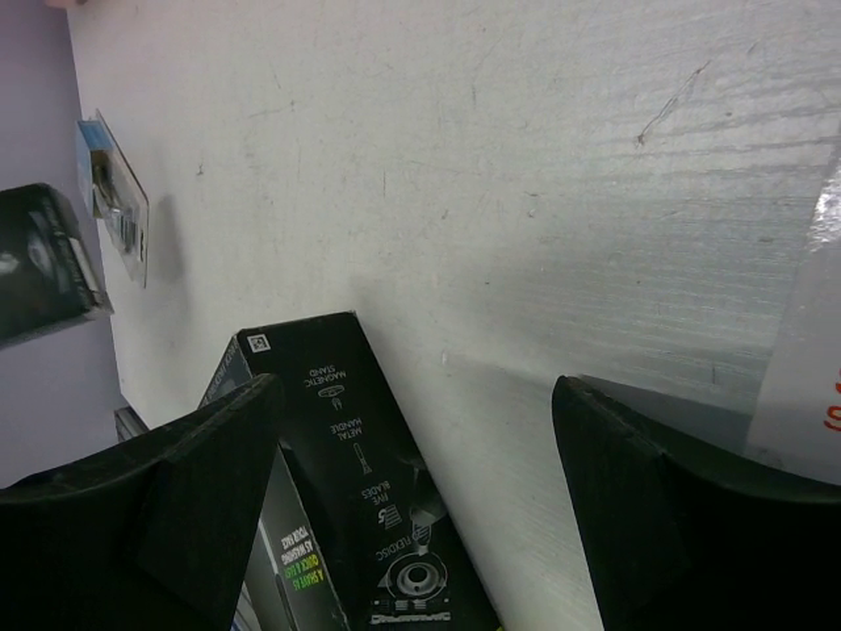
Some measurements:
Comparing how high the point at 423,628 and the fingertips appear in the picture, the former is lower.
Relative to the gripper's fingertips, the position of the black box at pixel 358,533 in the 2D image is lower.
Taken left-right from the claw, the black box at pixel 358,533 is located 0.7 inches to the left.
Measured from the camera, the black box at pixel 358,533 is 7.0 inches away.
